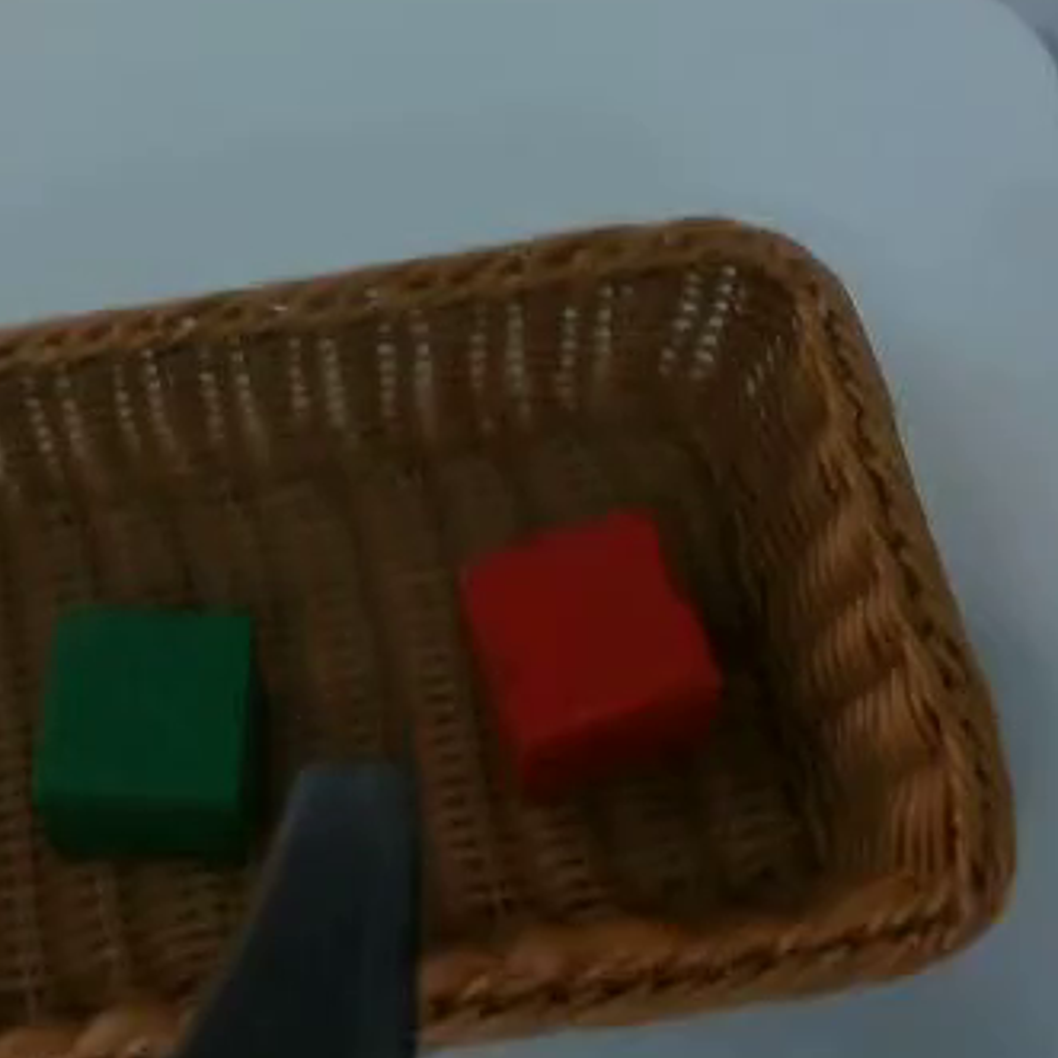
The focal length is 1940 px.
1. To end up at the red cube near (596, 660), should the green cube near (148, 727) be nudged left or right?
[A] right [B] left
A
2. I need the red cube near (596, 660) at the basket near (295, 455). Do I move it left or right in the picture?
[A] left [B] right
A
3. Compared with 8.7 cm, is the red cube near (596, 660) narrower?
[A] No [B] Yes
B
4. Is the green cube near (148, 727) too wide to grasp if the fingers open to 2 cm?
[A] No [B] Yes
B
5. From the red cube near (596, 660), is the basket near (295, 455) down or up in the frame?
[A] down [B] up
B
